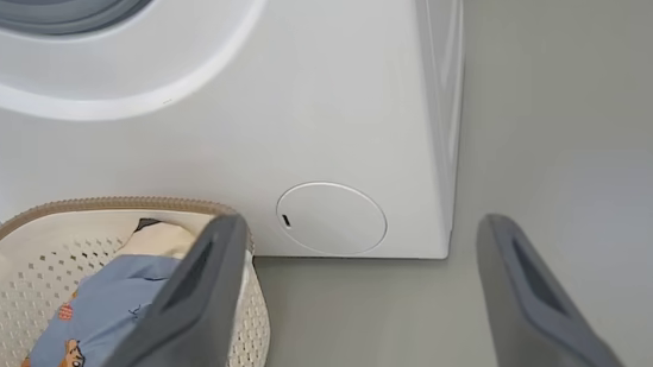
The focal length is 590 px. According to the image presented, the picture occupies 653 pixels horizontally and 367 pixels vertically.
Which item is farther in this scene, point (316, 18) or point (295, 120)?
point (295, 120)

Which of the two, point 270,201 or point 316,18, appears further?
point 270,201

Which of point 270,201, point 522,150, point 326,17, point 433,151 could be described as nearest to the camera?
point 326,17

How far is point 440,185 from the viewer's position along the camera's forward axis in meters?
0.487

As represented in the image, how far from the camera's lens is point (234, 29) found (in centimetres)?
43.2

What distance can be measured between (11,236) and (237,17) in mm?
318

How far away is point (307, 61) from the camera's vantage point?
42.1 cm

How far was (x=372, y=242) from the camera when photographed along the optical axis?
1.819ft

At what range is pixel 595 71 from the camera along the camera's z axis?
0.732m

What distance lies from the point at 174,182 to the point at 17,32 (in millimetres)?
182

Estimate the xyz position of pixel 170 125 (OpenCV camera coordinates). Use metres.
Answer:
(-0.131, -0.050, 0.498)

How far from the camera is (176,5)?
434mm

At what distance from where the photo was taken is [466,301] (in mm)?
538

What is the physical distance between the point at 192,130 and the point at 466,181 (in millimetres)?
302

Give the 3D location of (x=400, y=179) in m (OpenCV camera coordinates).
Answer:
(0.059, -0.004, 0.487)

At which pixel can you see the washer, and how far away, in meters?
[319,8], 0.388 meters

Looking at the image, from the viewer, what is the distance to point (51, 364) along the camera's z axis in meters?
0.512

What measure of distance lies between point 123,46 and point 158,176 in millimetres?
127
